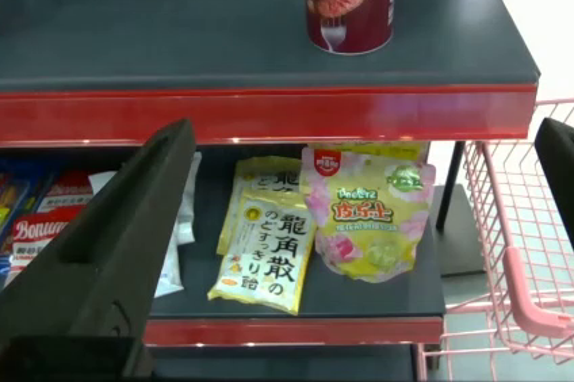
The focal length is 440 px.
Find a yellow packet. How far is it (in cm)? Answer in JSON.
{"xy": [270, 245], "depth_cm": 66.5}
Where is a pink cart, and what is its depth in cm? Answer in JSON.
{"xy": [521, 297], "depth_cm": 41.3}
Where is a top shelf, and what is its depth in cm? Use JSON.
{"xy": [195, 27], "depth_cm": 35.9}
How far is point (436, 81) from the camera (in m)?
0.303
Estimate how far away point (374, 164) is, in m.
0.555
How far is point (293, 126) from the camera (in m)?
0.315
